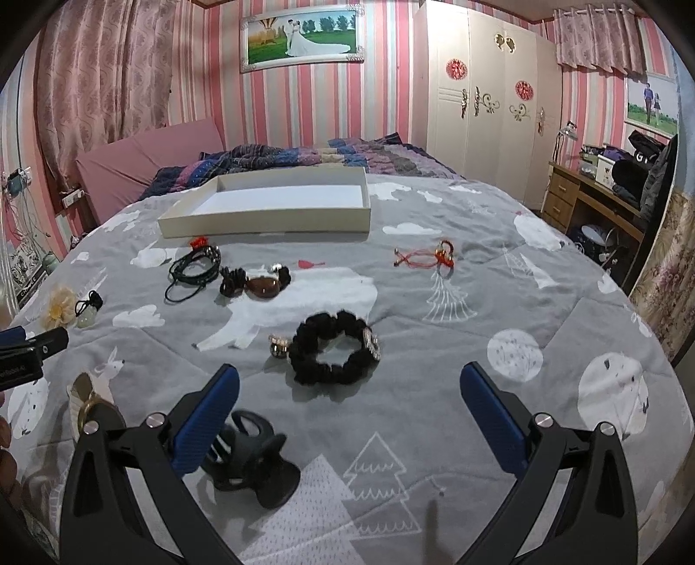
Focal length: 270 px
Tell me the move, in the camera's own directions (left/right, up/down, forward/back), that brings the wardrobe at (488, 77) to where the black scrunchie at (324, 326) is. left by 133.3 cm, down by 197.3 cm and back by 147.0 cm
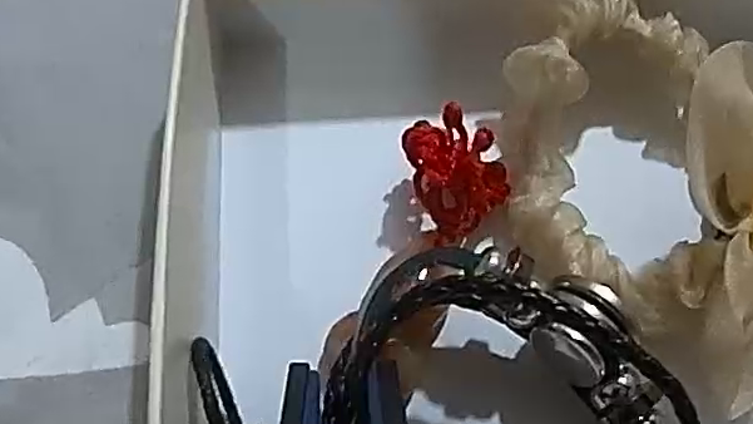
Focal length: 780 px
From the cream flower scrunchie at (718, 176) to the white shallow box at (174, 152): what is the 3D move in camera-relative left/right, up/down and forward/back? left by 9.1 cm, up by 0.4 cm and forward by 0.1 cm
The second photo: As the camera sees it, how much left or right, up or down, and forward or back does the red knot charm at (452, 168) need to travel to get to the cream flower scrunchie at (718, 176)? right by 4.5 cm, down by 0.2 cm and back by 1.6 cm
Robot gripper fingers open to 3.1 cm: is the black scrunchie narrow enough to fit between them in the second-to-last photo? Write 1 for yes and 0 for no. 0
